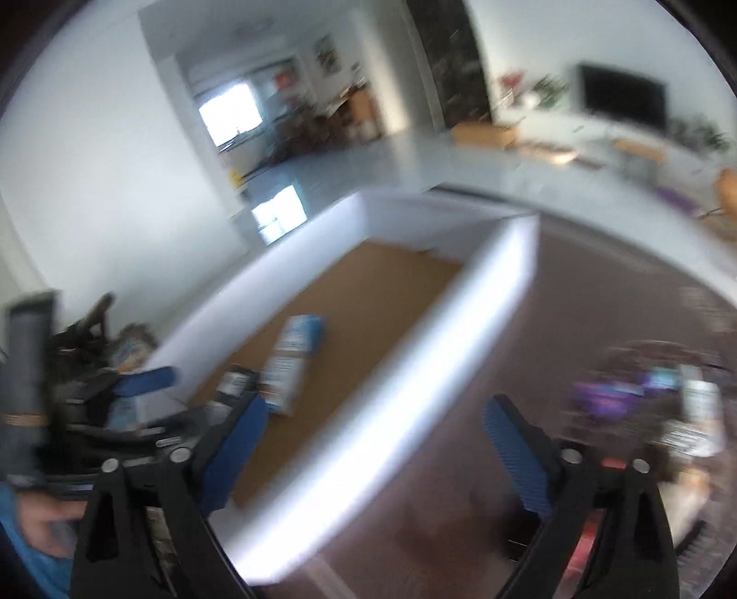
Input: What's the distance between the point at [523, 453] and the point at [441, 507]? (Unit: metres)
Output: My estimate is 0.17 metres.
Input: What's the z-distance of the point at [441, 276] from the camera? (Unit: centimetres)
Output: Roughly 39 centimetres from the viewpoint.
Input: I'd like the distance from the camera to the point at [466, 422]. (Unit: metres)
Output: Looks like 0.24 metres.
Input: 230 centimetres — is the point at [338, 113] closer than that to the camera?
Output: No
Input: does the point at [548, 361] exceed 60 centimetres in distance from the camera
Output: No
